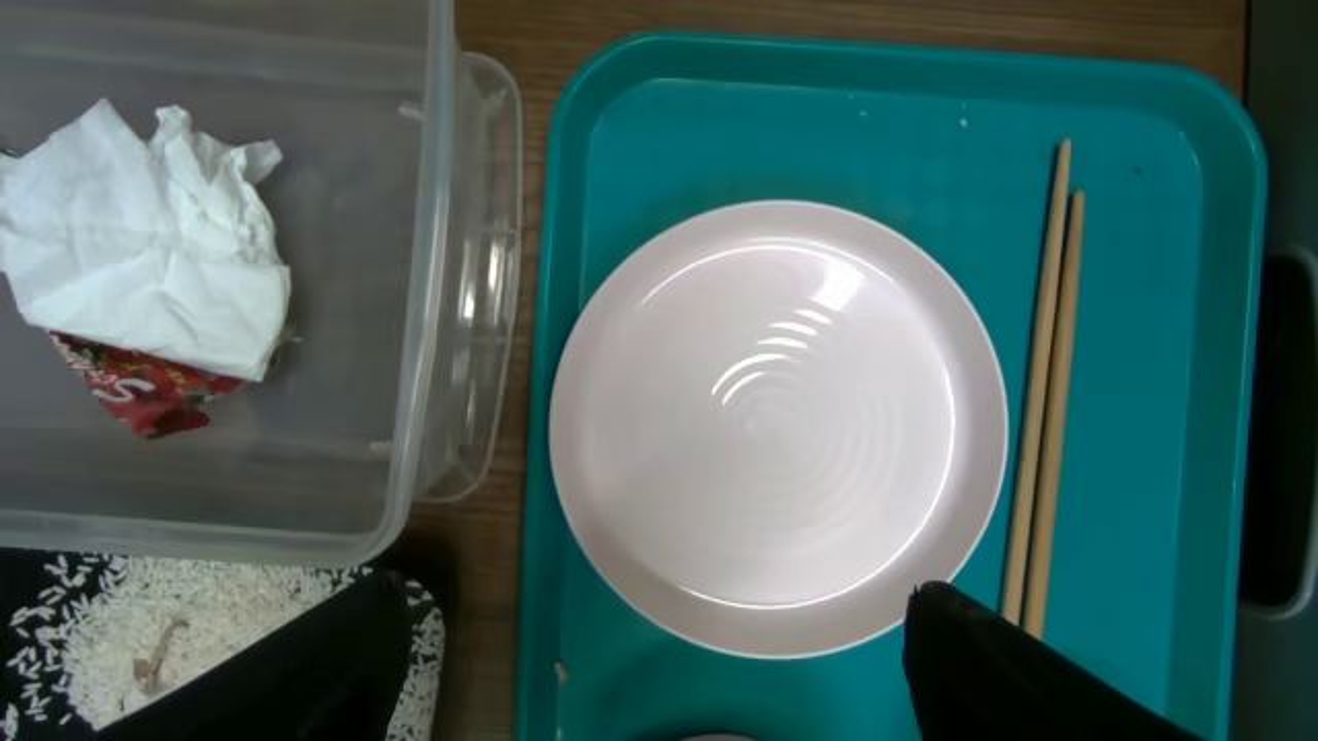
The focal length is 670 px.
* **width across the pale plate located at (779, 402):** 18.7 centimeters
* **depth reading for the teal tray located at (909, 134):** 29.2 centimeters
